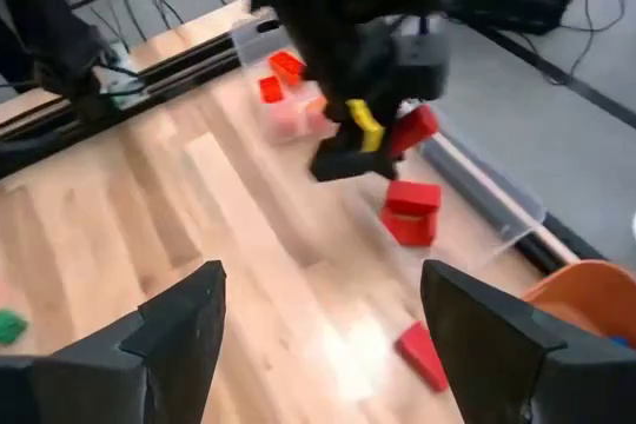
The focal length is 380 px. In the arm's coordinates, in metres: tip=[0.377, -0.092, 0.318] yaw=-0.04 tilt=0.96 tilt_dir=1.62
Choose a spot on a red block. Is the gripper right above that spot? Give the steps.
Red block: at (416, 348)
Spot straight below the gripper: (338, 414)
Offset right in the image: about 0.079 m
Offset up in the image: about 0.053 m
Image right, in the arm's axes = (cos(yaw), sin(yaw)) = (cos(-0.04), sin(-0.04)) = (0.999, -0.040)
Image up, in the arm's axes = (-sin(yaw), cos(yaw)) = (0.040, 0.999)
Move = offset right * image right + offset up * image up = 0.079 * (0.999, -0.040) + 0.053 * (0.040, 0.999) = (0.081, 0.050) m
Goal = tip + move = (0.377, -0.092) + (0.081, 0.050) = (0.458, -0.042) m
Distance to move = sqrt(0.081^2 + 0.050^2) = 0.095 m
Lined up (within 0.02 m)? 0.095 >= 0.02, so no
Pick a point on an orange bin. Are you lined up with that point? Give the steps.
Orange bin: at (591, 295)
Spot straight below the gripper: (338, 414)
Offset right in the image: about 0.248 m
Offset up in the image: about 0.093 m
Image right, in the arm's axes = (cos(yaw), sin(yaw)) = (cos(-0.04), sin(-0.04)) = (0.999, -0.040)
Image up, in the arm's axes = (-sin(yaw), cos(yaw)) = (0.040, 0.999)
Move = offset right * image right + offset up * image up = 0.248 * (0.999, -0.040) + 0.093 * (0.040, 0.999) = (0.251, 0.083) m
Goal = tip + move = (0.377, -0.092) + (0.251, 0.083) = (0.628, -0.009) m
Distance to move = sqrt(0.251^2 + 0.083^2) = 0.264 m
Lined up (within 0.02 m)? 0.264 >= 0.02, so no
